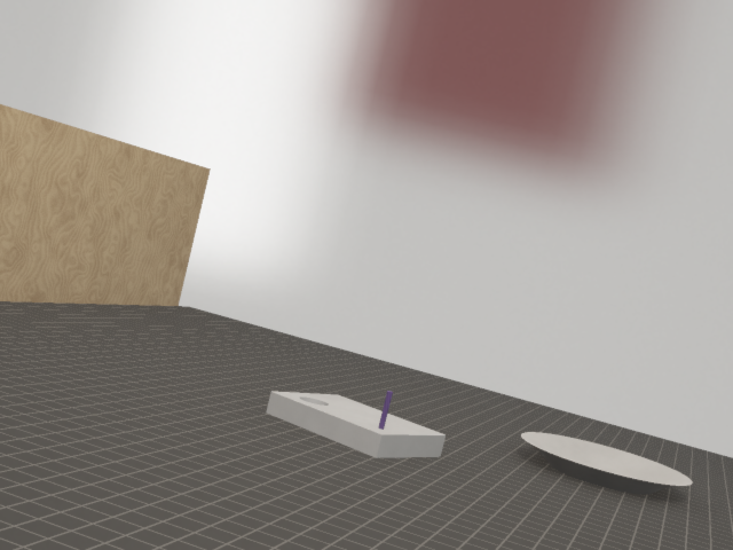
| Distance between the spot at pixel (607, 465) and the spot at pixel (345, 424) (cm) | 32.3 |
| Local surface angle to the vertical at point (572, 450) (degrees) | 65 |
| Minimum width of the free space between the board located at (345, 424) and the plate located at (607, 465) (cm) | 10.5 |
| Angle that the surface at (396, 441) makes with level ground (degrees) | 90 |
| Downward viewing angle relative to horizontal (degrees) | 2 |
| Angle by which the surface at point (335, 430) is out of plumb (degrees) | 0 |
